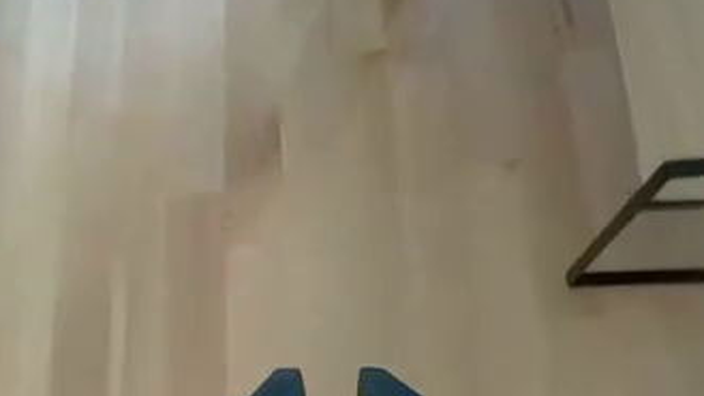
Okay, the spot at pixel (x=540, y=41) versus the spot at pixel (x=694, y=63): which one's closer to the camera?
the spot at pixel (x=694, y=63)
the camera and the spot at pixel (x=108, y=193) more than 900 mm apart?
nope
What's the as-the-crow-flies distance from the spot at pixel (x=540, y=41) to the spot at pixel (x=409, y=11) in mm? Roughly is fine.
about 114 mm
